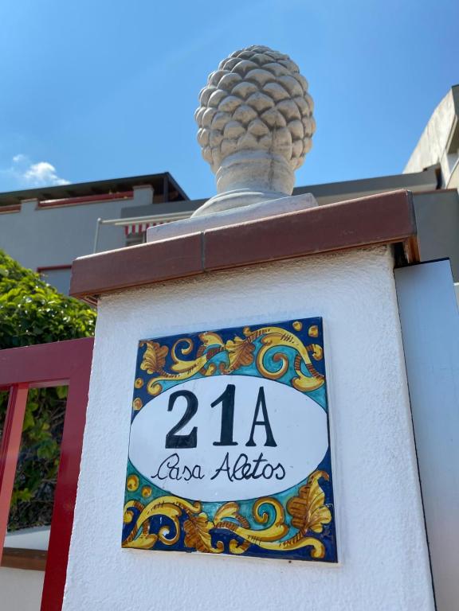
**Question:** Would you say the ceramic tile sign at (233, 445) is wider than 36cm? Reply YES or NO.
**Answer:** NO

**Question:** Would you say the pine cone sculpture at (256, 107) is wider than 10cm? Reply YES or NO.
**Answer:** YES

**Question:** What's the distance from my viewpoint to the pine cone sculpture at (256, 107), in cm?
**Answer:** approximately 93.3cm

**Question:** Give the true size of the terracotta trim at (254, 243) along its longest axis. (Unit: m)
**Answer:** approximately 0.382m

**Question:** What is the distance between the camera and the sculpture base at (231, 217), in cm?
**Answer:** approximately 83.7cm

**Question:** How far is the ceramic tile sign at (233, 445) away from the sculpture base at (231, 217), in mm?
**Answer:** approximately 286mm

